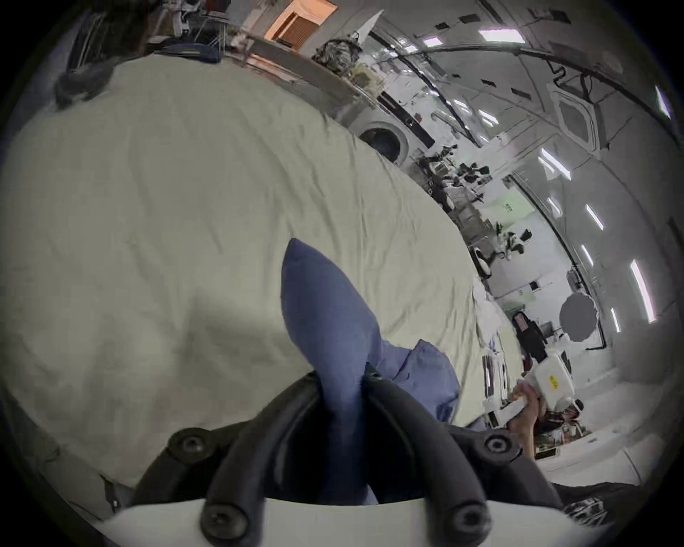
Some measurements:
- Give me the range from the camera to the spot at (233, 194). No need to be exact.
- 10 in
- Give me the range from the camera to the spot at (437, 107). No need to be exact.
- 203 in
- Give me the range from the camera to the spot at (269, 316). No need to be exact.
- 9 in
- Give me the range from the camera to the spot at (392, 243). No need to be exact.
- 19 in
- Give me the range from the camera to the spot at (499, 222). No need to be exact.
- 155 in
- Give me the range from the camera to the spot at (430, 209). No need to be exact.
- 36 in
